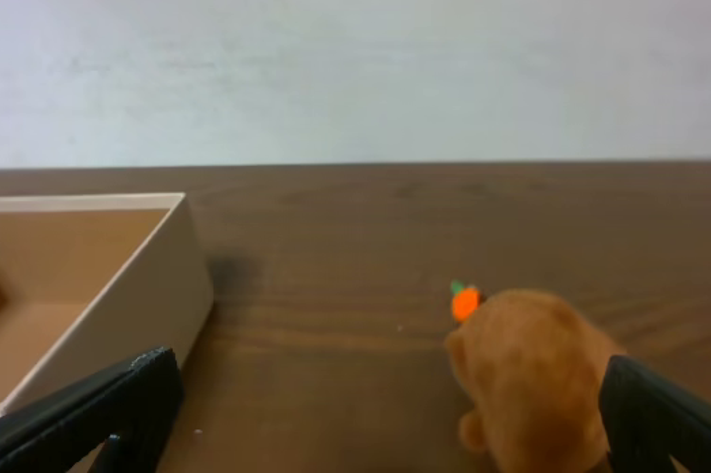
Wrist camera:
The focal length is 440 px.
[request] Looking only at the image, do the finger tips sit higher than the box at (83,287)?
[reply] no
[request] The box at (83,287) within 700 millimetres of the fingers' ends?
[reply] yes
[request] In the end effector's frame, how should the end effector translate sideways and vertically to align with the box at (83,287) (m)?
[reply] 0.247 to the left / 0.123 down
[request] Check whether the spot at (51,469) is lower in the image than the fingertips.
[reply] yes
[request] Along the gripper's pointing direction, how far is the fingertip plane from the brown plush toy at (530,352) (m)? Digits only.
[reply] 0.096
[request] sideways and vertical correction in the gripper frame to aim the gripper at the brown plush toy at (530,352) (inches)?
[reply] 2.8 to the right / 2.8 down
